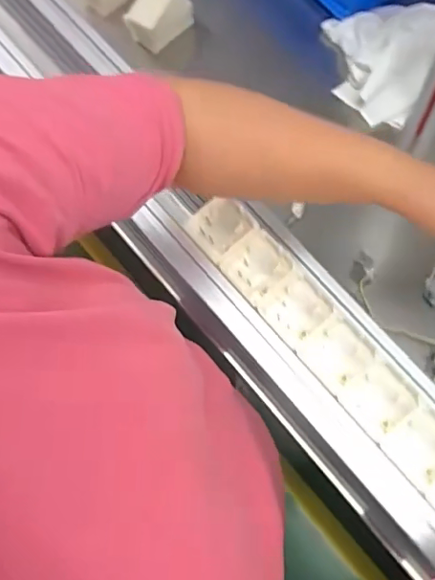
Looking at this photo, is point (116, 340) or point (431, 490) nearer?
point (116, 340)

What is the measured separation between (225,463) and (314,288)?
0.609 feet

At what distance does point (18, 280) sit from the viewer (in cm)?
25.6

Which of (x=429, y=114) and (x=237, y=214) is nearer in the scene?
(x=237, y=214)

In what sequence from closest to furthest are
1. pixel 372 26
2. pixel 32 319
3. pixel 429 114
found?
1. pixel 32 319
2. pixel 429 114
3. pixel 372 26

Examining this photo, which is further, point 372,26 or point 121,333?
point 372,26

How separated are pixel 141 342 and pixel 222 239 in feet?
0.723

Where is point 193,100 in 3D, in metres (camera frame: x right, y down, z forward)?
(-0.016, -0.130, 0.388)

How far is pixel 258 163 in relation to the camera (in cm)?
40.3

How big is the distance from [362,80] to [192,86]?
0.372m

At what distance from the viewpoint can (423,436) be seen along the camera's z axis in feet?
1.414

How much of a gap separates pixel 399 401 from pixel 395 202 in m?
0.163

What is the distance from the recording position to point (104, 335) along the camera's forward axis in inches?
11.14

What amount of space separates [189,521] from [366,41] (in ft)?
2.043

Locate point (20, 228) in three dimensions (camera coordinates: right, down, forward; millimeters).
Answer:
(-93, -29, 265)

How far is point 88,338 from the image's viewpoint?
0.274 m

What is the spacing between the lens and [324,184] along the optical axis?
0.402 metres

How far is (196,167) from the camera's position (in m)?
0.410

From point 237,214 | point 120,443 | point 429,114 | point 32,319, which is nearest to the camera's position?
point 32,319

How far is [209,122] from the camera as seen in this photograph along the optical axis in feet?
1.287

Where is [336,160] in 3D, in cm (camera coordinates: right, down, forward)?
(8.4, -9.1, 38.9)

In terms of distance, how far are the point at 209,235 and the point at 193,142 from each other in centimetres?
12.2

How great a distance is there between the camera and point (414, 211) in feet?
1.285
